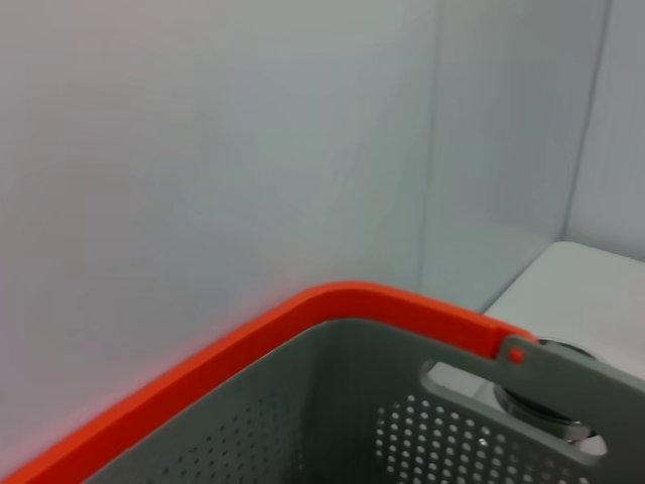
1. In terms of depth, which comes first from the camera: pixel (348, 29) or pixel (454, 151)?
Pixel (348, 29).
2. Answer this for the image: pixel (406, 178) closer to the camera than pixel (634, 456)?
Nope.
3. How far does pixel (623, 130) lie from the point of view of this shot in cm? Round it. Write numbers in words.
Seventy-two centimetres.
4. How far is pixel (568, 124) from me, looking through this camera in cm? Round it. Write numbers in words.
Seventy centimetres.
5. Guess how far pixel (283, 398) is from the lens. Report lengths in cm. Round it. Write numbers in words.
Thirty-nine centimetres.
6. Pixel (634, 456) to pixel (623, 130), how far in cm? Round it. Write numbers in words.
Fifty-one centimetres.
